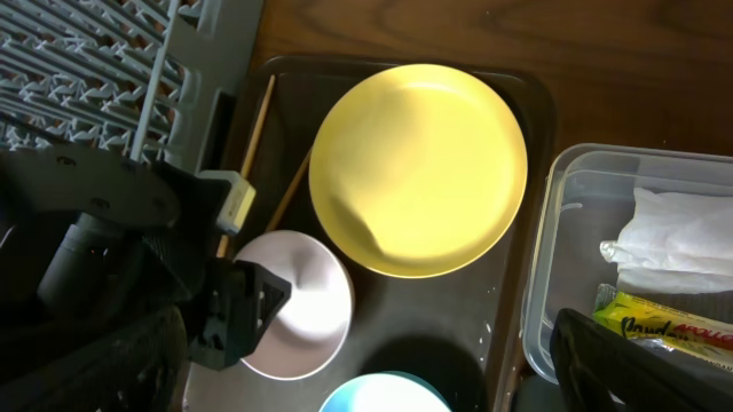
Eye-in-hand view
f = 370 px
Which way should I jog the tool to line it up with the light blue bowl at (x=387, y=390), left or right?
Right
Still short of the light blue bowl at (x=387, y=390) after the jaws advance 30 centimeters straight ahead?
No
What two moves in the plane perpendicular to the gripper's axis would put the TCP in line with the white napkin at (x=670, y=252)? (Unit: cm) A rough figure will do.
21 centimeters right, 6 centimeters down
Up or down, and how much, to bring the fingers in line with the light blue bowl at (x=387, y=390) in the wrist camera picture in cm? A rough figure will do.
19 centimeters down
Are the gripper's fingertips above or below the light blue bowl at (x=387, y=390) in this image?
Above
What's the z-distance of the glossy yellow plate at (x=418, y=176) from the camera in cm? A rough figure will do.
33 centimeters
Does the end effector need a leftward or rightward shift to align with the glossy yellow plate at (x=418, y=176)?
Right
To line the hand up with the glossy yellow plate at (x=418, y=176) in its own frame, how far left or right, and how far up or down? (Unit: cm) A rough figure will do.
5 centimeters right, 4 centimeters down
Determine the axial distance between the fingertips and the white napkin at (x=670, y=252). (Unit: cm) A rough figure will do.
15 centimeters
